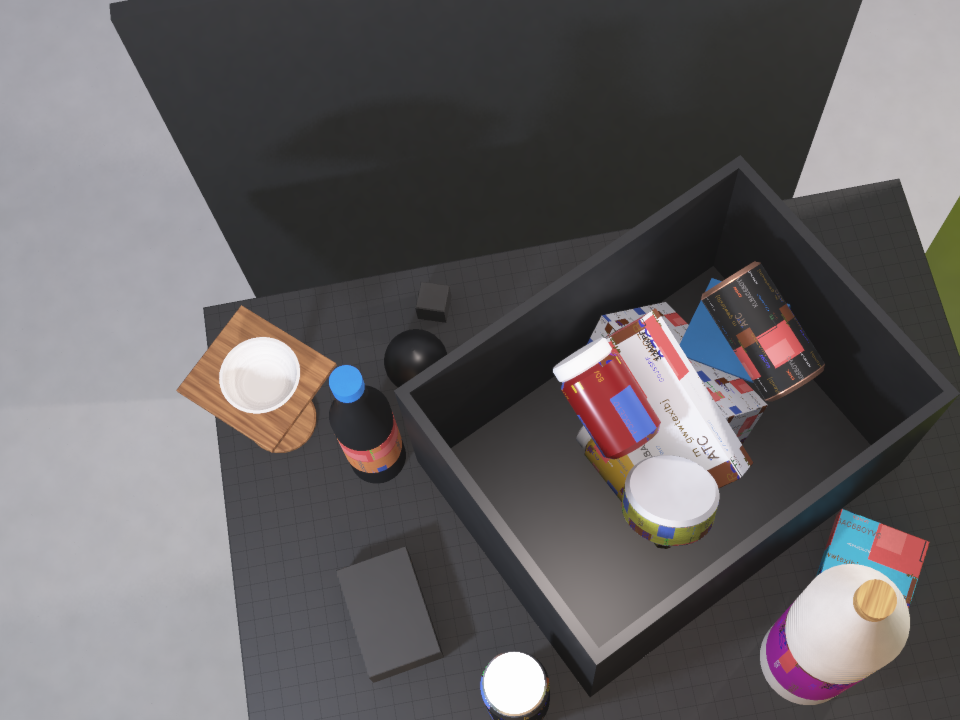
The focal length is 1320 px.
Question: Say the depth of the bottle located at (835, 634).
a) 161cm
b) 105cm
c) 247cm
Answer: b

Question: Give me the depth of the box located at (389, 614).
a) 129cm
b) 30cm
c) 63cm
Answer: a

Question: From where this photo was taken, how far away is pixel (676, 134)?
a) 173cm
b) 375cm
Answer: a

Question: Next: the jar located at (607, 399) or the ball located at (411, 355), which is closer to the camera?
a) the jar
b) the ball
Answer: a

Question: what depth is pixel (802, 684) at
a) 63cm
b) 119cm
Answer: b

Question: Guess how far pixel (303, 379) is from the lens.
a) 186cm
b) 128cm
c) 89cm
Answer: b

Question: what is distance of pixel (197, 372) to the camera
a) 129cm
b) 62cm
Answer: a

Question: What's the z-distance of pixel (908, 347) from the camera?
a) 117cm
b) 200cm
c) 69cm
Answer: a

